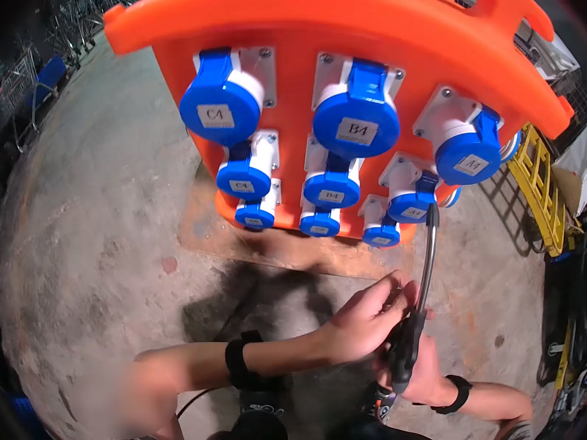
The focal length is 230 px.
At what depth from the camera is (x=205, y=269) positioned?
595 mm

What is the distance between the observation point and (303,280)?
23.68 inches

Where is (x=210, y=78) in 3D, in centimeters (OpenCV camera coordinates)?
(-5.7, -9.8, 12.6)

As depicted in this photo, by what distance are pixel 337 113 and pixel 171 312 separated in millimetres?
646

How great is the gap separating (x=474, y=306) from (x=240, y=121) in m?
0.889

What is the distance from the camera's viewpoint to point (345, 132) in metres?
0.156

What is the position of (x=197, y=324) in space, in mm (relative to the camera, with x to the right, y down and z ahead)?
(-265, 286, 531)

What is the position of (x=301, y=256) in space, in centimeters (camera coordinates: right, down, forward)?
(1.7, 8.1, 49.9)

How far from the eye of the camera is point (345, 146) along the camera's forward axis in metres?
0.173

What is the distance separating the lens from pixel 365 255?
0.500 m

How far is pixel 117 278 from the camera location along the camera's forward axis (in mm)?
561

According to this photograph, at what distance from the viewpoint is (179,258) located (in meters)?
0.604

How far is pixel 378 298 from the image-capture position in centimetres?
19.9

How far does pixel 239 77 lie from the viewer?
138 millimetres

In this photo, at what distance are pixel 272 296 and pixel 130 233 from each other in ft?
1.741
